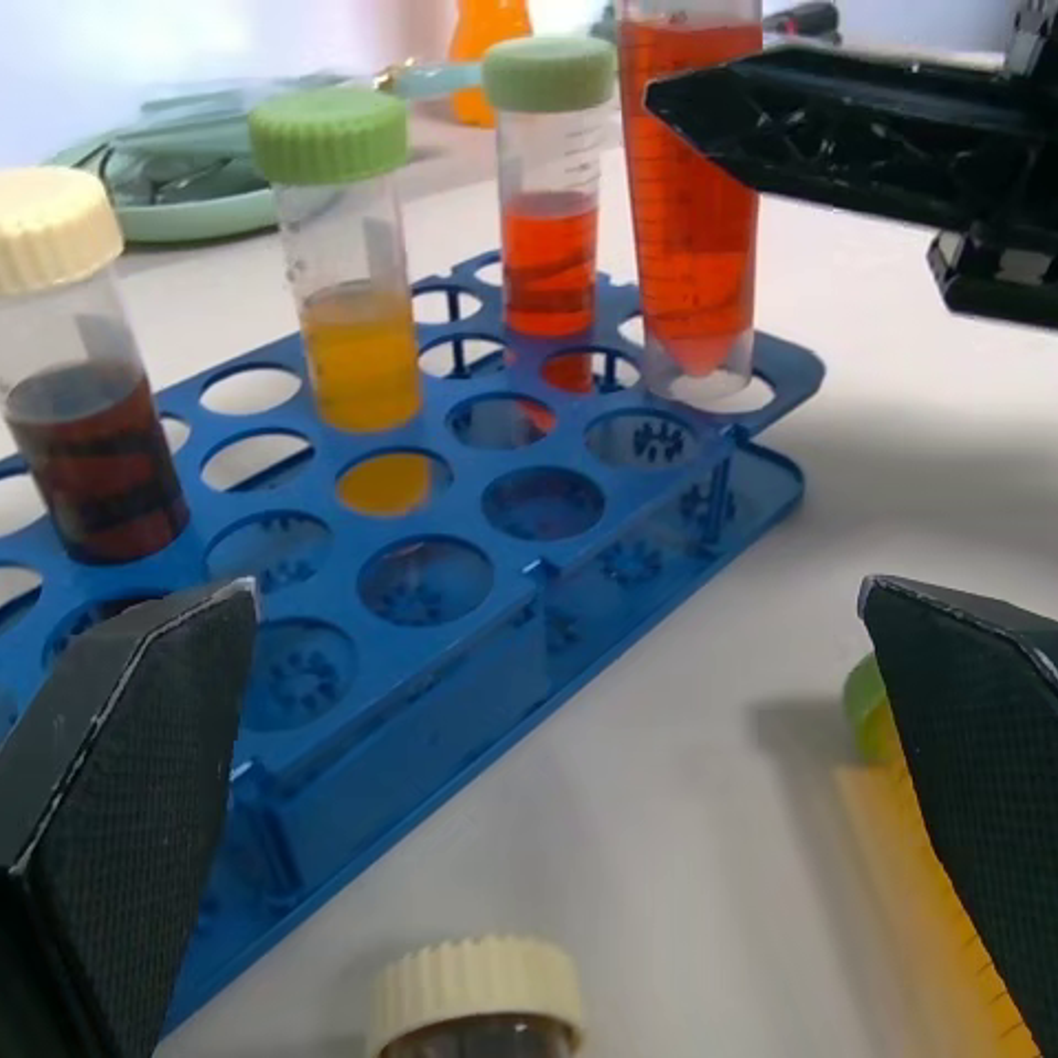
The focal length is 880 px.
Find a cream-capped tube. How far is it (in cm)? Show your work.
Location: (457, 1006)
Opposite edges: (373, 996), (580, 996)
Size in pixels = 580 - 373 = 207 px
True size: about 3.2 cm
Distance from the camera = focal length * true size / size in pixels = 880 * 3.2 / 207 = 13.6 cm
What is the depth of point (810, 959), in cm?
16.0
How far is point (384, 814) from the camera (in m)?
0.175
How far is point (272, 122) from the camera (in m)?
0.176
